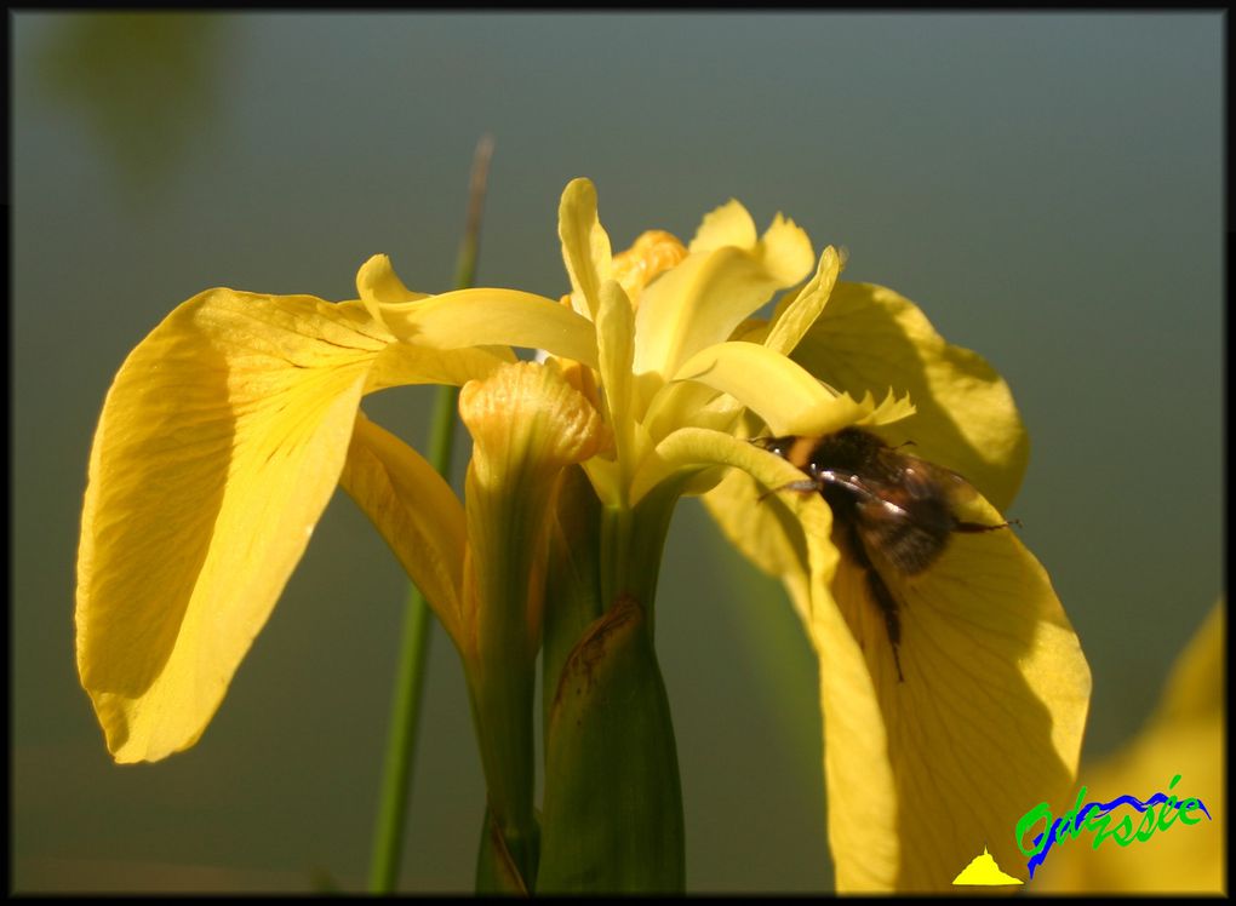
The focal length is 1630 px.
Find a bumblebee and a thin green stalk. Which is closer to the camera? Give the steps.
Bumblebee: at (880, 506), depth ≈ 14.8 cm
Thin green stalk: at (419, 612), depth ≈ 18.3 cm
Comparison: 14.8 < 18.3
Answer: bumblebee
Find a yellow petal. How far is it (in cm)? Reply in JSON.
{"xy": [206, 500], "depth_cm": 14.8}
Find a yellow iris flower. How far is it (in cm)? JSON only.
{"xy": [640, 446], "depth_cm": 15.4}
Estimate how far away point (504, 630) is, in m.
0.15
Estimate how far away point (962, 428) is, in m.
0.18
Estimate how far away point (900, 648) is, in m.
0.16
